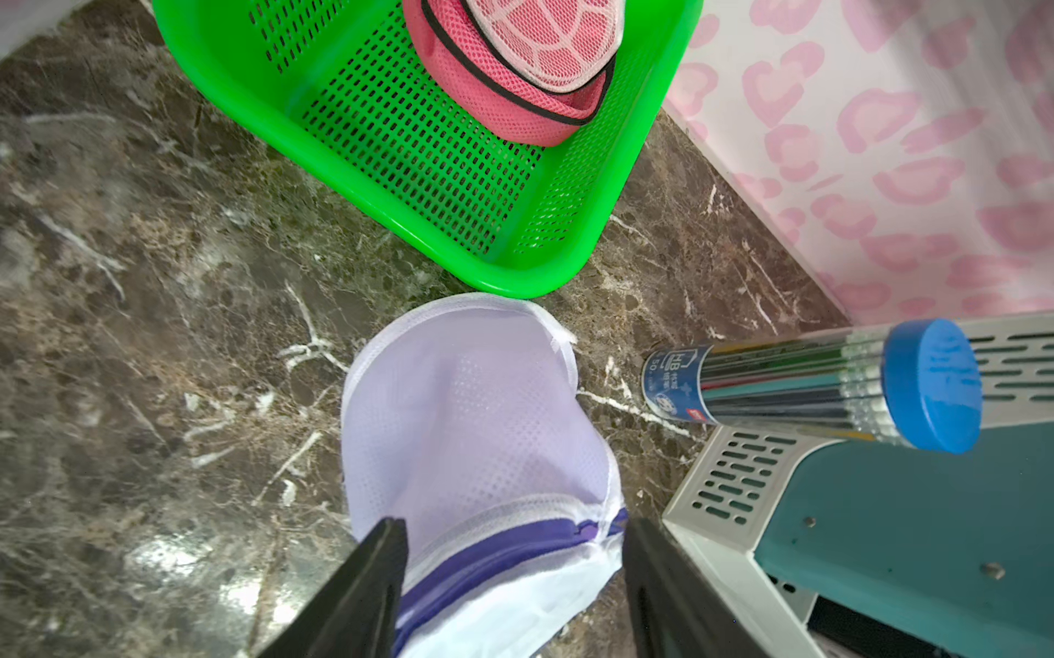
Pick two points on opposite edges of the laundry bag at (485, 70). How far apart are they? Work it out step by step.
Actual size ≈ 16.4 cm
Edges: (414, 47), (599, 108)
Size in the image = √((599 - 414)² + (108 - 47)²) = 195 px
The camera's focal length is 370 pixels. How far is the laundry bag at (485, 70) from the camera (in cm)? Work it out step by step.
Distance = focal length × actual size / size in the image = 370 × 16.4 / 195 = 31.1 cm
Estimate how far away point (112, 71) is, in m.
0.24
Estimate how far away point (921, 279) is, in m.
0.47
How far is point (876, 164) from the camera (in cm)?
40.3
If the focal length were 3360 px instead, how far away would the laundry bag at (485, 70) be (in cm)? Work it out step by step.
Distance = focal length × actual size / size in the image = 3360 × 16.4 / 195 = 282.6 cm
